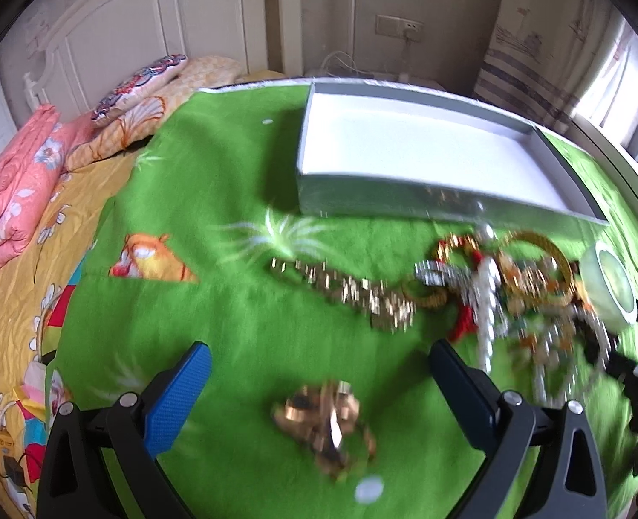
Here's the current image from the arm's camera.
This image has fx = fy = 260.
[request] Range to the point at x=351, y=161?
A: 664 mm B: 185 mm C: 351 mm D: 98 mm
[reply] B
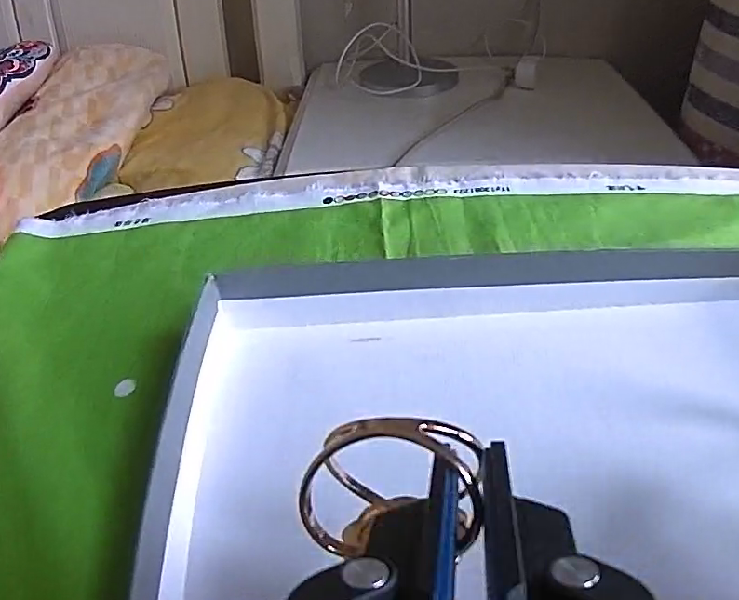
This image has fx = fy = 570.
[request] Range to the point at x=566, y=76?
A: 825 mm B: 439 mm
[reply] A
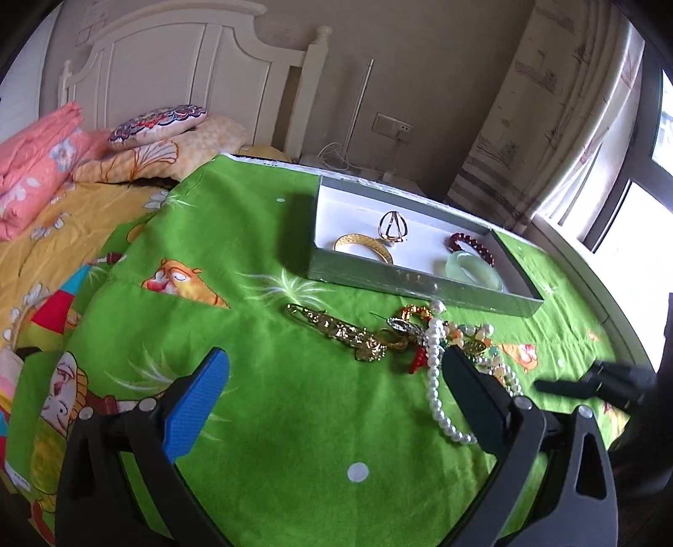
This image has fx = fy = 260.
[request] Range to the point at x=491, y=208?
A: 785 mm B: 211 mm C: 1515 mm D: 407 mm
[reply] A
